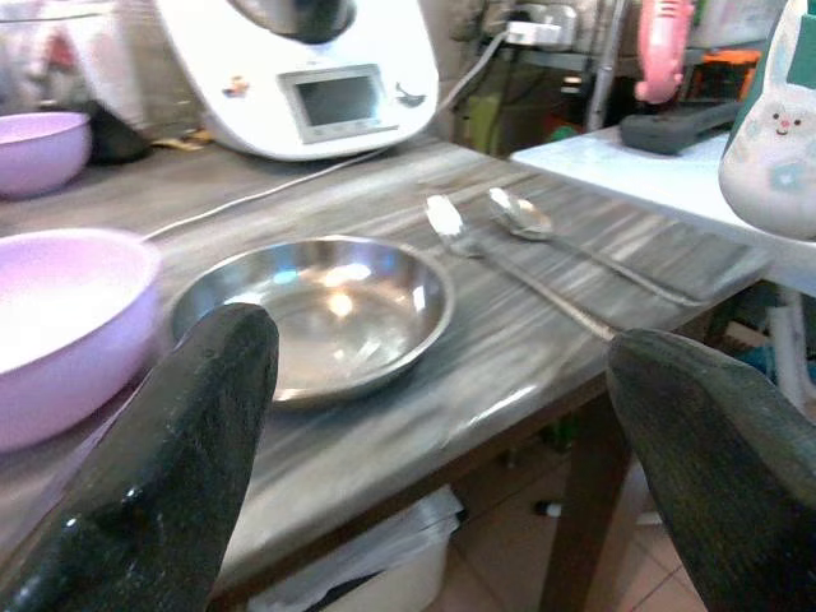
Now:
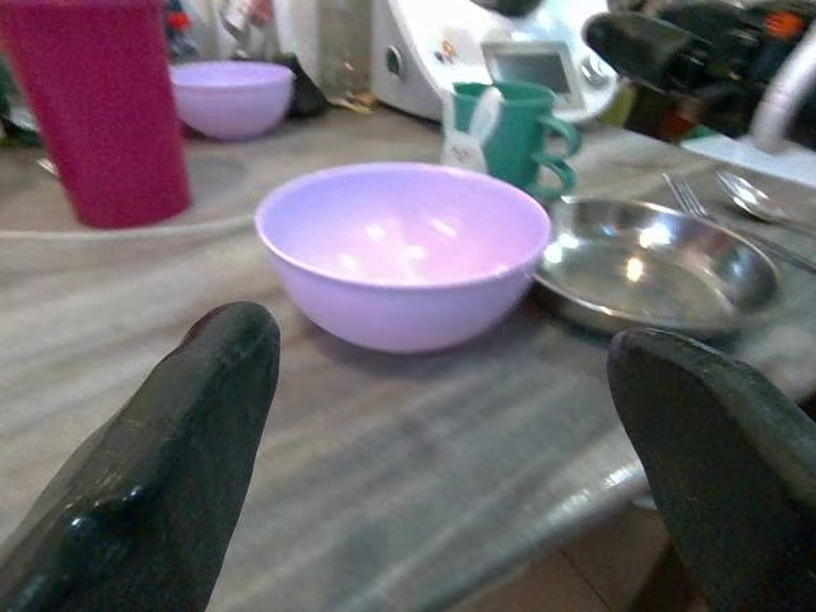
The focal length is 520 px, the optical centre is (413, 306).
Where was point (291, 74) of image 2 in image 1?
[84, 123]
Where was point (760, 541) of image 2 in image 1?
on the gripper
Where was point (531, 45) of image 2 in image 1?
[336, 70]
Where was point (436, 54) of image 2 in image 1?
[225, 91]
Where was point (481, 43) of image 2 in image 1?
[278, 75]
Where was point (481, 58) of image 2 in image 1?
[279, 89]
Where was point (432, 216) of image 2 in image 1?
[98, 284]
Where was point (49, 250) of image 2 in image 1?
out of view
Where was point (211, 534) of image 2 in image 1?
on the gripper
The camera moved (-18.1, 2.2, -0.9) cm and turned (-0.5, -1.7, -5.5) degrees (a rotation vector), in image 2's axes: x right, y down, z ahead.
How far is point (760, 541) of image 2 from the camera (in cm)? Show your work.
Match in image 1: it moves with the camera, so can't triangulate
Estimated depth ~ 6.3 cm
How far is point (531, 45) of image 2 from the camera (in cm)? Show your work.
Match in image 1: (336, 70)
Lens distortion: small
Without the rotation = (336, 70) rotated by (0.5, 1.7, 5.5) degrees = (375, 60)
Parallax in x = 375 - 531 = -156 px
Pixels from centre = 375 - 413 = -38 px
Depth = (focal length * move right - pixels from centre * move ahead) / parallax = (520 * (-18.1) - (-38) * (-0.9)) / (-156) = (-9412 - 34.2) / (-156) = -9446.2 / (-156) = 60.6 cm
